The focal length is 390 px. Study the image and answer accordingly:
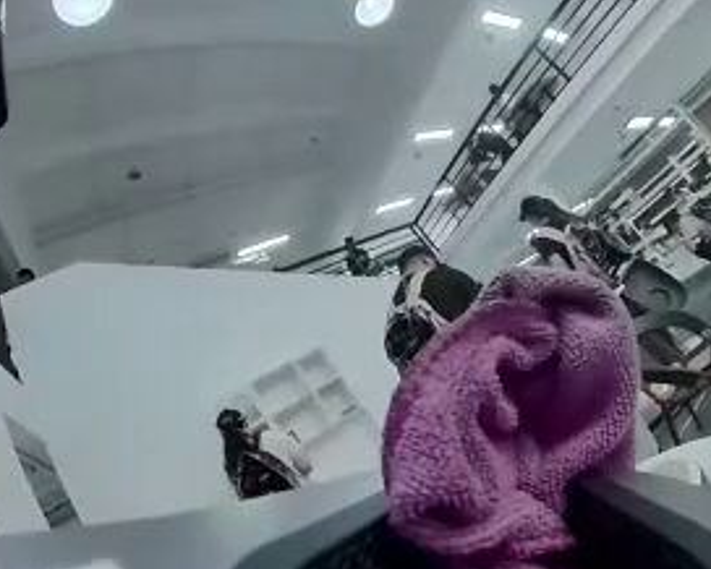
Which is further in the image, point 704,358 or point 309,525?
point 704,358

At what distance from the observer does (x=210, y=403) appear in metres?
3.209

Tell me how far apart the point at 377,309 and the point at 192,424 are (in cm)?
210.2

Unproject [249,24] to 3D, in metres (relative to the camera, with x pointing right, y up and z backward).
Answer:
(-1.402, 2.933, -4.318)

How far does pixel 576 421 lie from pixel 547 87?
17.941ft

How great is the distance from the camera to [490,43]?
4.639 metres

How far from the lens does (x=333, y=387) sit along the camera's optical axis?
3.568 meters

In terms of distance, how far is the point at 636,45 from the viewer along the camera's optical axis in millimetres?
3050

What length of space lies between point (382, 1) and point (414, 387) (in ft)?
17.823

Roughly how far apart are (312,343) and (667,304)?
301.0 centimetres

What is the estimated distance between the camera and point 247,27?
4.336 metres

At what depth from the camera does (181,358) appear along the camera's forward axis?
132.69 inches

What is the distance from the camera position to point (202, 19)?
4.082m

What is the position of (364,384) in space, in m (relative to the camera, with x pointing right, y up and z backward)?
(0.059, -0.912, -3.644)

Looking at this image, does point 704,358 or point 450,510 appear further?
point 704,358

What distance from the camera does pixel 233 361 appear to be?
3501 mm

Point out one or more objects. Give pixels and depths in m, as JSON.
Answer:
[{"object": "cloth", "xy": [495, 458], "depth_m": 0.082}]
